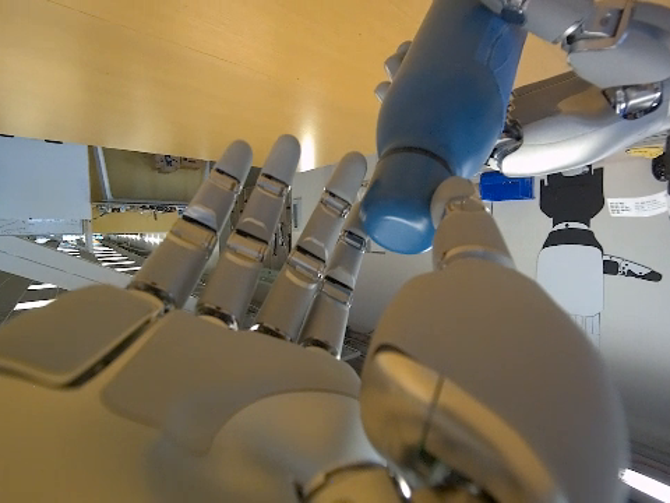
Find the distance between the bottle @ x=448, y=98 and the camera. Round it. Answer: approx. 17 cm
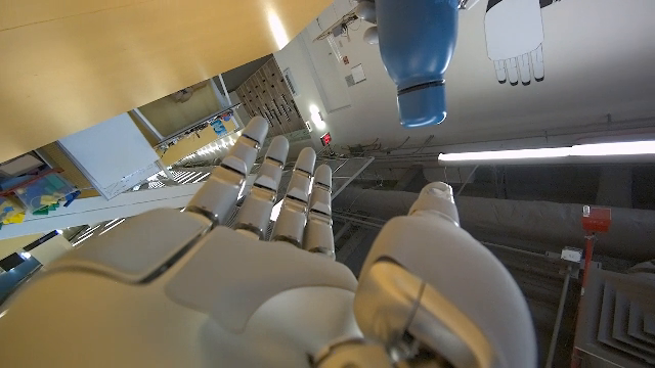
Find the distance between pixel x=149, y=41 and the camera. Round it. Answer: approx. 82 cm
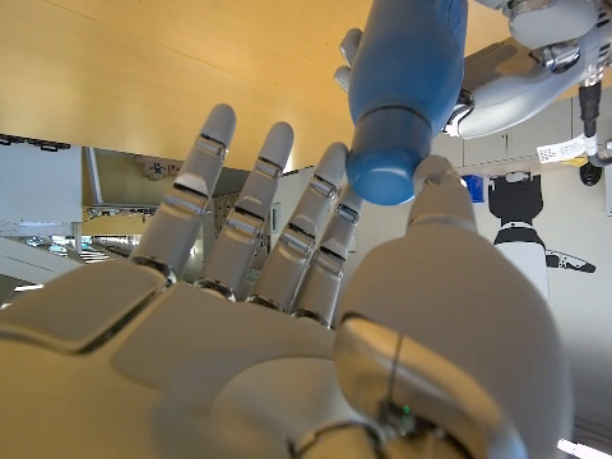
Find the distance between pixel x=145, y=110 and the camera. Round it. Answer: approx. 111 cm
